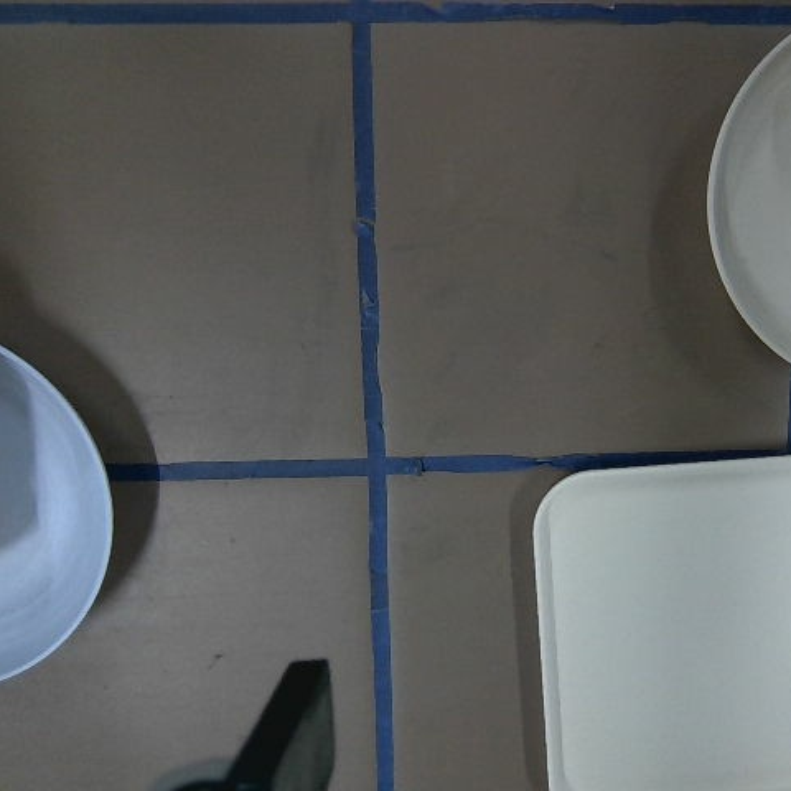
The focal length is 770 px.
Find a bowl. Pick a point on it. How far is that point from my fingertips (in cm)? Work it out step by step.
Where the fingertips would meet: at (559, 671), depth ≈ 16.0 cm
Bowl: at (43, 478), depth ≈ 41.6 cm
Ahead = object depth - fingertip depth = 41.6 - 16.0 = 25.6 cm
Right of the fingertips ≈ -26.2 cm
Down from the fingertips ≈ -1.2 cm
Straight-line distance = sqrt(ahead^2 + right^2 + down^2) = sqrt(25.6^2 + (-26.2)^2 + (-1.2)^2) = 36.7 cm
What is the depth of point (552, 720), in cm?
45.3
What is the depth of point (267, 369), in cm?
41.7
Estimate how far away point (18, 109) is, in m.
0.392
